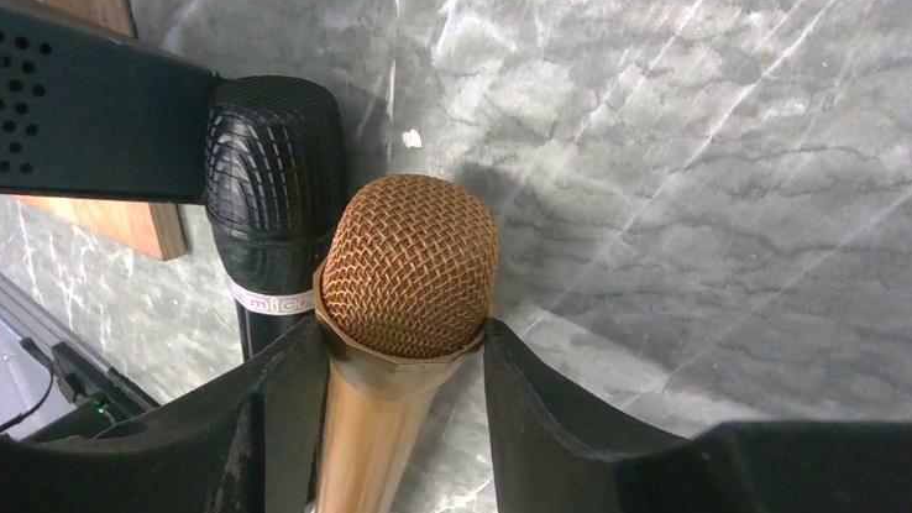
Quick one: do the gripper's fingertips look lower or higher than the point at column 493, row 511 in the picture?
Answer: higher
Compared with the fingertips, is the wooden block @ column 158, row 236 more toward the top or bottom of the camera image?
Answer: top
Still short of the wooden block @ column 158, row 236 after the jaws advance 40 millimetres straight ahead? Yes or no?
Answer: yes
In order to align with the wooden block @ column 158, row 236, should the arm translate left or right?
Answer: left
